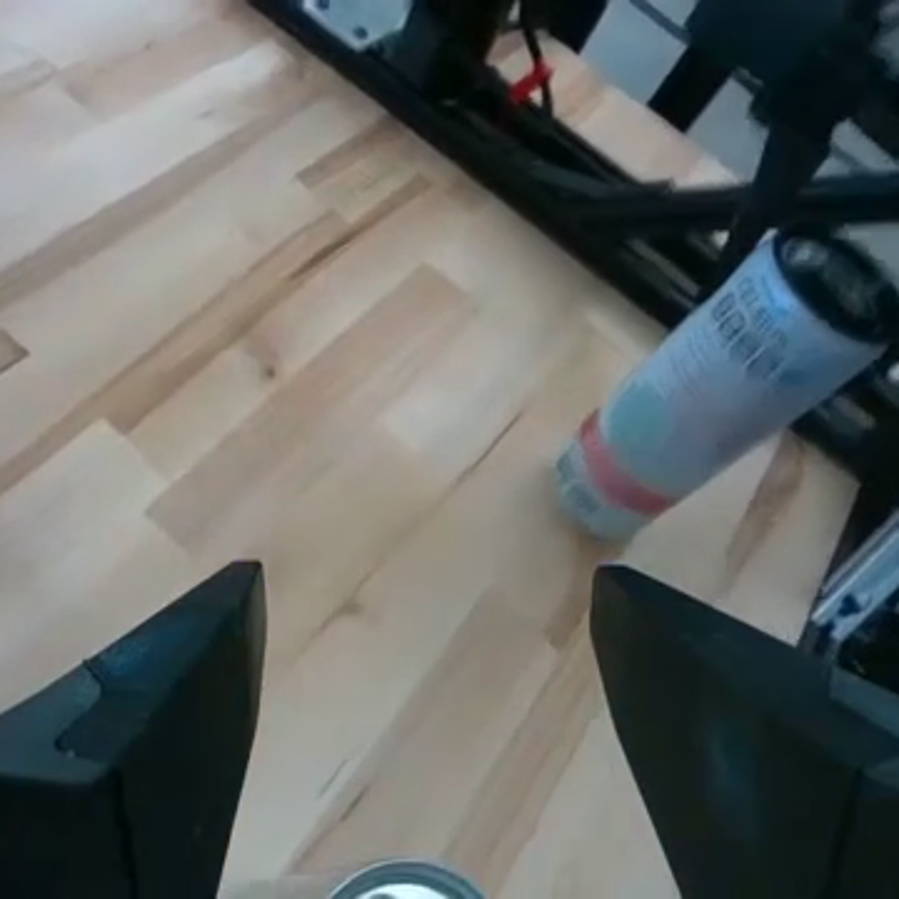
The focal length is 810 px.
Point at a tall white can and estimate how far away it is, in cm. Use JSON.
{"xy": [790, 328], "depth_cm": 27.8}
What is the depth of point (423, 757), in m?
0.324
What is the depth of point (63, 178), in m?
0.409
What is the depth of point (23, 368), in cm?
35.4
